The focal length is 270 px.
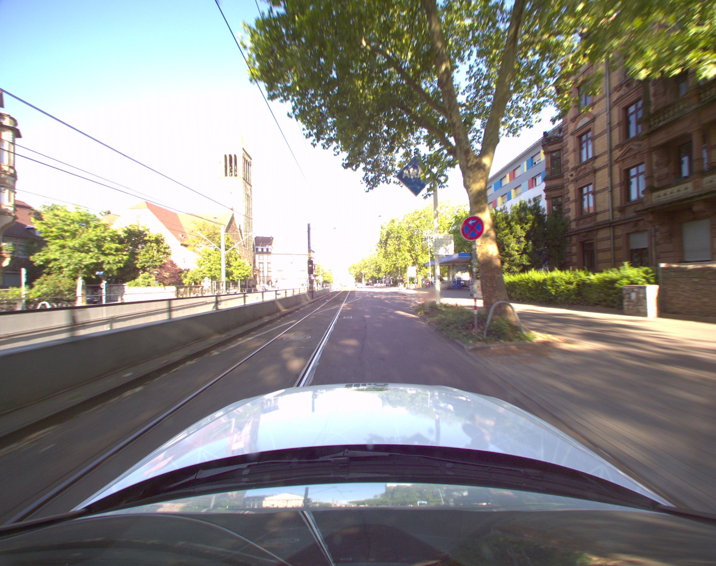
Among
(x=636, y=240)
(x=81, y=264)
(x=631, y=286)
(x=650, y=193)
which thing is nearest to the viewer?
(x=631, y=286)

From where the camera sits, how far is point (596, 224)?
1686cm

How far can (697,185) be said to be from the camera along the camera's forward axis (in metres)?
11.2

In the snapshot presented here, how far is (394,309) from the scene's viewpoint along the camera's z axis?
1569 cm

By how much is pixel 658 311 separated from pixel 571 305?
350 cm

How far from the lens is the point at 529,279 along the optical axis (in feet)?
48.3

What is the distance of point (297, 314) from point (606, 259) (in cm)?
1883

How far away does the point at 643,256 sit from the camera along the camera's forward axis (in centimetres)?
1506

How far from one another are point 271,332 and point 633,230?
64.3 ft

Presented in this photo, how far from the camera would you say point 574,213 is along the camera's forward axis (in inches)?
740

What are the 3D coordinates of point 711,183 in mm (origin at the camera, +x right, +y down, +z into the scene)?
(14004, -3891, 10777)

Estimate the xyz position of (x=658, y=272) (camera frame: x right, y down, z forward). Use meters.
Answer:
(9.80, -0.30, 8.87)

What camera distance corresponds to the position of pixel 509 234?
16615mm

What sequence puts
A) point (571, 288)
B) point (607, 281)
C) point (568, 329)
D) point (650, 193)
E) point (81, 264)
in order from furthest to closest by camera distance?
1. point (81, 264)
2. point (650, 193)
3. point (571, 288)
4. point (607, 281)
5. point (568, 329)

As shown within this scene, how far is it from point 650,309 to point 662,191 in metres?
7.76

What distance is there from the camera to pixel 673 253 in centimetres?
1294

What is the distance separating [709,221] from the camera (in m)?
11.4

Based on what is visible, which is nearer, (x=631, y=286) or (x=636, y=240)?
(x=631, y=286)

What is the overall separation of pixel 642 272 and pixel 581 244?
10.7 meters

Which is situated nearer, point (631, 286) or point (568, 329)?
point (568, 329)

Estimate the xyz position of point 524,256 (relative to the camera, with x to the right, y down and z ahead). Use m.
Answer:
(9.77, -1.51, 16.25)

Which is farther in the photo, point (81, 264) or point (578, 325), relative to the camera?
point (81, 264)

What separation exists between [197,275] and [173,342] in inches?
1842
